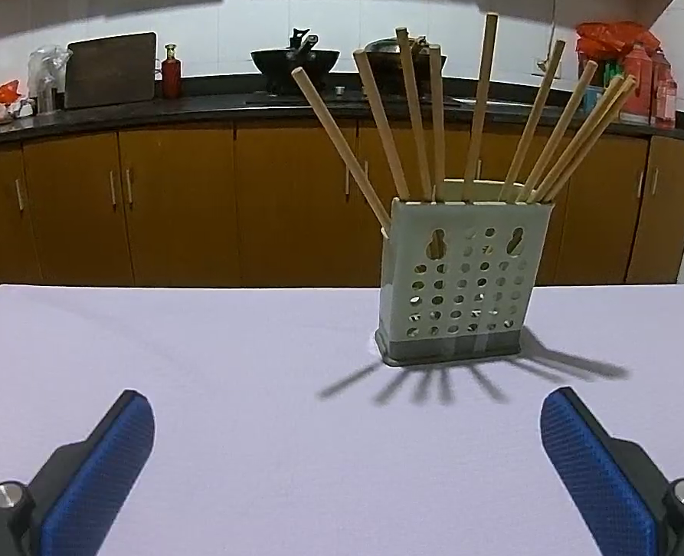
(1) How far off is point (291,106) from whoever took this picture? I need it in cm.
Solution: 137.7cm.
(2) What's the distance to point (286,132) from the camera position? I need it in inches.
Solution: 54.5in.
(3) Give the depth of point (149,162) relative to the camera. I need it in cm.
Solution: 136.3cm.
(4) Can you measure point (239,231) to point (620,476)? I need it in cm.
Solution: 148.1cm.
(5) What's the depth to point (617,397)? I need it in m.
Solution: 0.342m.
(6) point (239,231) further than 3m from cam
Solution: No.
